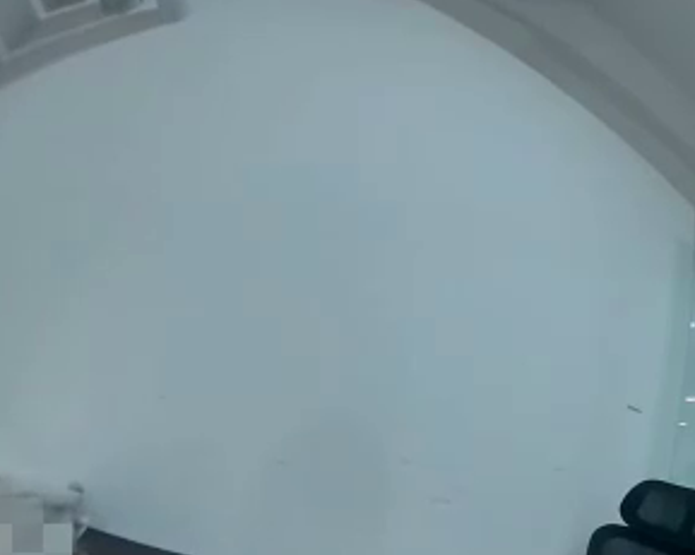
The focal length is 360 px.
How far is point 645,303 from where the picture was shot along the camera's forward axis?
45.28 inches

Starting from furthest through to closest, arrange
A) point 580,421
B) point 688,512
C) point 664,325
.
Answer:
point 664,325 > point 580,421 > point 688,512

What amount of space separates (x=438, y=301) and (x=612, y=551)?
932 mm

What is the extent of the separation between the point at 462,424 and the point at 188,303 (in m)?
0.760

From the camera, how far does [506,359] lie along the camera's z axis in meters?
0.989

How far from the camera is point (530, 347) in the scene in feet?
3.315

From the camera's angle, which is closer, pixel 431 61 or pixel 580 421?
pixel 580 421

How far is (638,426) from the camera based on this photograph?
973 mm

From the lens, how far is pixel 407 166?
114.2 cm

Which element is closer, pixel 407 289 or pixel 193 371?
pixel 193 371

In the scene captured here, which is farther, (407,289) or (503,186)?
(503,186)

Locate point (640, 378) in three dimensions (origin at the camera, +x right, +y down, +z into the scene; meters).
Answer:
(1.088, 0.336, 1.037)

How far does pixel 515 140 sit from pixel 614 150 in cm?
57.1

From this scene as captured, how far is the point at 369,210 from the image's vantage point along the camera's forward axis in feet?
3.530

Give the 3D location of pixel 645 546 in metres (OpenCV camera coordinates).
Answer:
(0.755, 0.718, 0.564)

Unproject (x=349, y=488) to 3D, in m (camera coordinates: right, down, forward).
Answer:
(-0.028, 0.506, 0.830)

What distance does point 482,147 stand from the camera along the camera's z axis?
1217mm

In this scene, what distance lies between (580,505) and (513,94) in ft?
5.158

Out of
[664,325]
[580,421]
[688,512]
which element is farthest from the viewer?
[664,325]

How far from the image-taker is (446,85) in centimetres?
128.1

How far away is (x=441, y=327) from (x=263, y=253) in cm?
49.9

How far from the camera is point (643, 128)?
6.104 feet

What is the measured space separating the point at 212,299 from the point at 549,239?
103.0 centimetres
